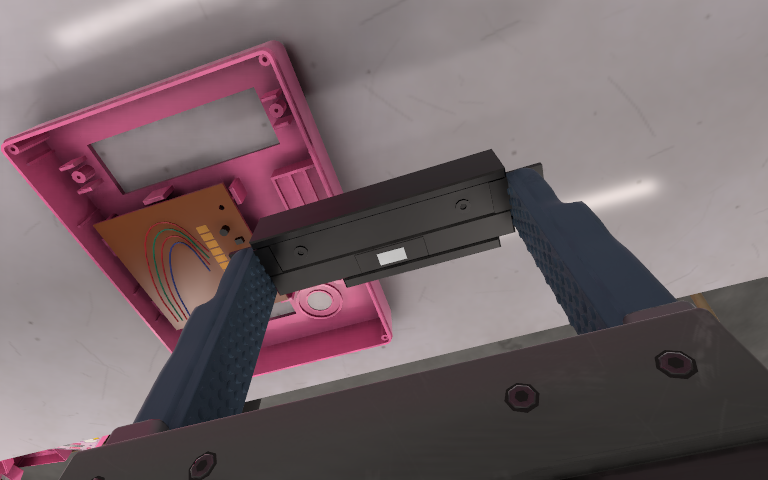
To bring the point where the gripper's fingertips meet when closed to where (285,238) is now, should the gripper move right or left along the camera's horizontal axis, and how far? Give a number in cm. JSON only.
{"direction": "left", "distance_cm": 3.5}

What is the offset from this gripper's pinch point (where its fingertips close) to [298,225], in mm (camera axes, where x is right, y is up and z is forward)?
(-30, 3, -6)

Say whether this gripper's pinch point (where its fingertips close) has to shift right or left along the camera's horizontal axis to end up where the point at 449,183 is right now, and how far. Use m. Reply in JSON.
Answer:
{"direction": "right", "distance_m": 0.022}

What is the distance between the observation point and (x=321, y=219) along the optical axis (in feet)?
0.482

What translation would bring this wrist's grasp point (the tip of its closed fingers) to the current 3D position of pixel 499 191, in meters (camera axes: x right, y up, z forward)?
(0.039, 0.014, -0.014)

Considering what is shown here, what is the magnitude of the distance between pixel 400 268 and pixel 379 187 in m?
0.031

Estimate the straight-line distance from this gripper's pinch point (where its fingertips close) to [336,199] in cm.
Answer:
2.2

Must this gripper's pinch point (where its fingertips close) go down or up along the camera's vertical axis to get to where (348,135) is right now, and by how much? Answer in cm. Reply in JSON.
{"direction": "up", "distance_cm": 5.2}

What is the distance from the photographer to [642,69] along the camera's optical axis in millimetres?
207

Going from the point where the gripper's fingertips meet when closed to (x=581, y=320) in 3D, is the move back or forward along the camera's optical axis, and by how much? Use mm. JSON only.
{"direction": "back", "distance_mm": 60}

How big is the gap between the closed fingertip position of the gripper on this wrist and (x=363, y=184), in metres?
0.086

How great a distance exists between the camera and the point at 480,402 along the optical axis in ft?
0.198

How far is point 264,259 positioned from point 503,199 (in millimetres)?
87

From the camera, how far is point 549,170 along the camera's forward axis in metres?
0.234

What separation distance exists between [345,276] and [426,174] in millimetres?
48

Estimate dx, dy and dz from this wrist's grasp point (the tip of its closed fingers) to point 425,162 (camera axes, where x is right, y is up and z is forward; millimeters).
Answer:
(23, 40, 74)

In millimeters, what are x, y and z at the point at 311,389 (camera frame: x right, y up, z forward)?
(-252, -519, 1453)

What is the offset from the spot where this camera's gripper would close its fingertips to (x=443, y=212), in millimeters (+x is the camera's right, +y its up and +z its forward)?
(21, 7, -9)

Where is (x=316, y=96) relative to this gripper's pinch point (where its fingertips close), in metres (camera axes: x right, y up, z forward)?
(-0.033, 0.069, 0.054)

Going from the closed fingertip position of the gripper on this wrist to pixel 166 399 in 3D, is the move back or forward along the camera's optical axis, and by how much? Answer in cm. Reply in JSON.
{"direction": "back", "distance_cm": 5.5}
